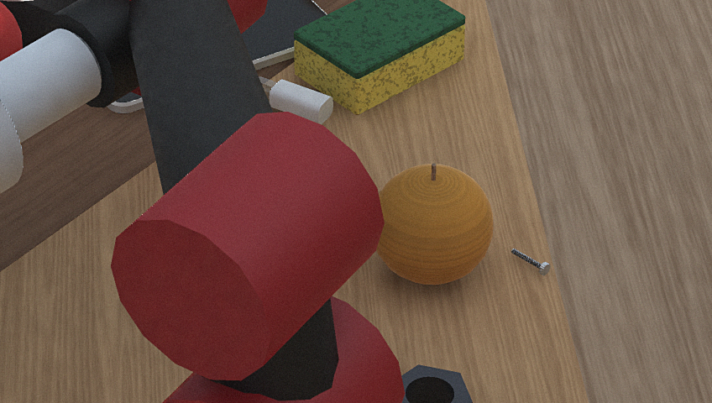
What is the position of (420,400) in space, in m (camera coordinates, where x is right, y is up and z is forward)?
(0.033, -0.102, 1.188)

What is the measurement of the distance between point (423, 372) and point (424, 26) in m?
0.294

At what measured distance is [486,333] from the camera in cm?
123.5

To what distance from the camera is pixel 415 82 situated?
55.42 inches

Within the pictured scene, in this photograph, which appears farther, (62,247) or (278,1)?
(278,1)

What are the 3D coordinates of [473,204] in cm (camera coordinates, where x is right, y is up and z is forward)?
(6.3, -0.2, 123.6)

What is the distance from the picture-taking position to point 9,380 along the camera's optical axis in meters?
1.204

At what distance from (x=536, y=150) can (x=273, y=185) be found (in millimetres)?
1550

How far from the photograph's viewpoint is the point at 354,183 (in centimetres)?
88.8

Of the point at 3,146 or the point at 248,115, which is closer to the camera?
the point at 248,115

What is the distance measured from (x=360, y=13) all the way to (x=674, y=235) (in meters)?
0.946

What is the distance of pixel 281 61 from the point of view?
4.685ft

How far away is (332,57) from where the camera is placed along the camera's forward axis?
1.378 meters

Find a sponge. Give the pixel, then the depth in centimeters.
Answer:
(378,49), 138.4 centimeters

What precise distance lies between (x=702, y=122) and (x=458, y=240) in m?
1.255

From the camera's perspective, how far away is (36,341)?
1.228 meters

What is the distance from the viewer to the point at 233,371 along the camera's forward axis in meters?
0.875

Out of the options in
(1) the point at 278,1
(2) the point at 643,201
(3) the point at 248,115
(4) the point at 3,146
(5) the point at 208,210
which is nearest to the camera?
(5) the point at 208,210
